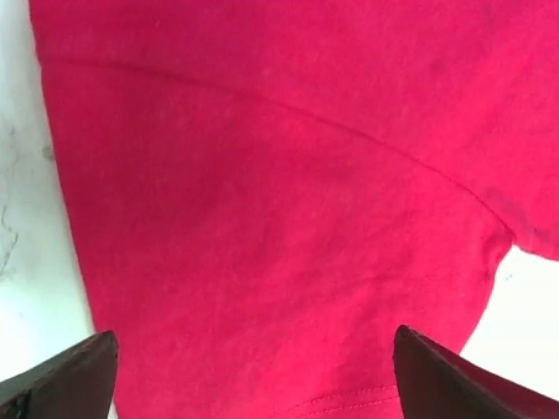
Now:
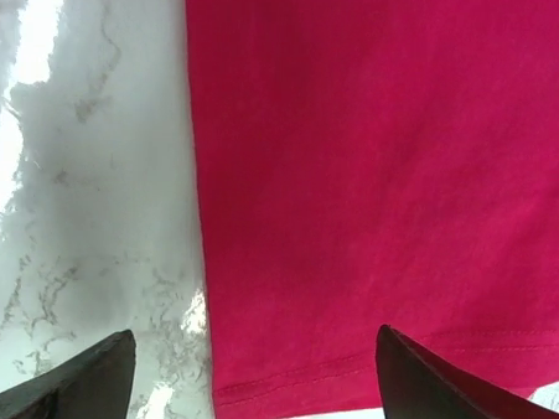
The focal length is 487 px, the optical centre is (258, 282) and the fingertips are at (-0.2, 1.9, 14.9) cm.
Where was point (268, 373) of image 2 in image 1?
out of view
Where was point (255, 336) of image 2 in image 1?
out of view
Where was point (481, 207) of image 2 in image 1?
[326, 299]
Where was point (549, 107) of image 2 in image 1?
[358, 222]
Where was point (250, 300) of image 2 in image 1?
[152, 399]
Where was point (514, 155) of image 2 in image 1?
[341, 259]
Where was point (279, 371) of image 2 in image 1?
out of view
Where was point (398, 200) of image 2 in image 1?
[259, 304]
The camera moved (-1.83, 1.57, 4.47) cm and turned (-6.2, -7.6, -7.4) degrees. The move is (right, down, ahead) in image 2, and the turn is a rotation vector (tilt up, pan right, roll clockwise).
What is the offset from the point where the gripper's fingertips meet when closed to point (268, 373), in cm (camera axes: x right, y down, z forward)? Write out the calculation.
In image 1: out of view, so can't triangulate
Depth by eye ≈ 18.1 cm
Right of the camera = (x − centre x) × depth / focal length = (268 − 258) × 18.1 / 487 = 0.4 cm
Down from the camera = (y − centre y) × depth / focal length = (373 − 282) × 18.1 / 487 = 3.4 cm
From the fingertips = (right, down, depth) − fingertips = (0.4, 3.4, 18.1) − (-0.2, 1.9, 14.9) = (0.6, 1.5, 3.2) cm
Would the fingertips close on that exact spot? no
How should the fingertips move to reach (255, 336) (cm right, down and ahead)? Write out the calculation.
In image 1: out of view, so can't triangulate
Depth by eye ≈ 17.2 cm
Right of the camera = (x − centre x) × depth / focal length = (255 − 258) × 17.2 / 487 = -0.1 cm
Down from the camera = (y − centre y) × depth / focal length = (336 − 282) × 17.2 / 487 = 1.9 cm
From the fingertips = (right, down, depth) − fingertips = (-0.1, 1.9, 17.2) − (-0.2, 1.9, 14.9) = (0.1, 0.0, 2.3) cm
Would the fingertips close on that exact spot? maybe
